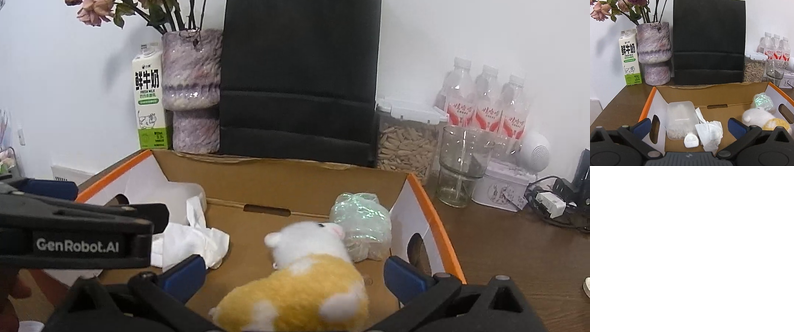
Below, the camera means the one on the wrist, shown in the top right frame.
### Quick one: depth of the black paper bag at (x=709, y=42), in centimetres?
39.8 centimetres.

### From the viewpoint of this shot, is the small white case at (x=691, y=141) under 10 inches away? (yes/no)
Yes.

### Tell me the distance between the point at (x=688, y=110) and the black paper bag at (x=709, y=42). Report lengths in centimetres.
25.6 centimetres.

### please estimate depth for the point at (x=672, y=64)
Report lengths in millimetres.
479 millimetres.

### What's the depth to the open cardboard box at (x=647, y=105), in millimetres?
216 millimetres.

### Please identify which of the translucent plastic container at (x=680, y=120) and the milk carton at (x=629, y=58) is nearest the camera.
The translucent plastic container.

